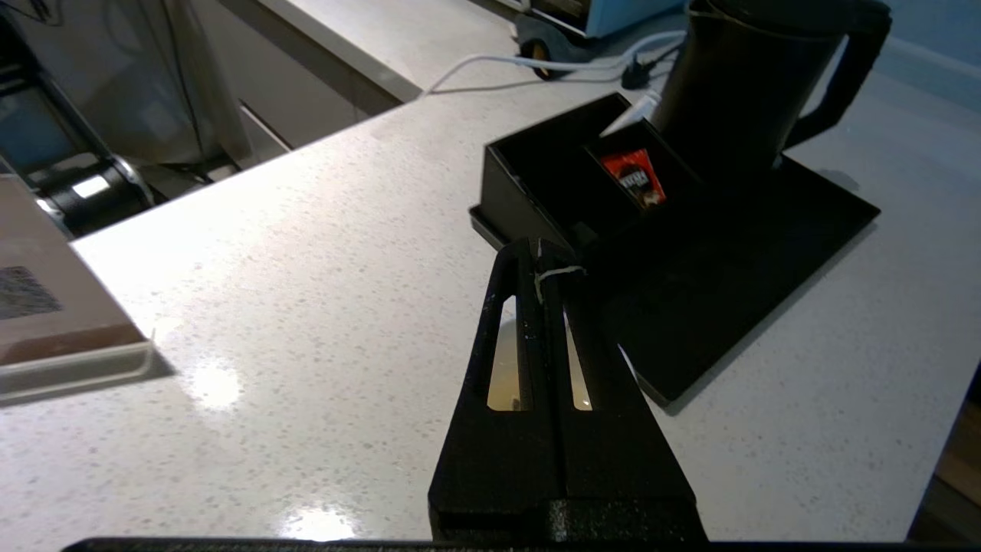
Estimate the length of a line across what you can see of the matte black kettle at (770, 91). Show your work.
Physical span: about 18.2 cm
Opposite edges: (663, 91), (857, 91)
Span in the image = 857 - 663 = 194 px
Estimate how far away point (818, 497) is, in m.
0.335
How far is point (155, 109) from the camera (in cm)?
151.0
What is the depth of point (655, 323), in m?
0.409
